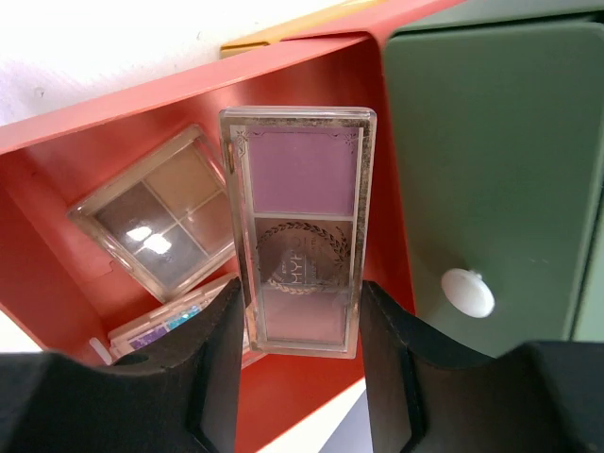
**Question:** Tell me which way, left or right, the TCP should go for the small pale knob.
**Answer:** right

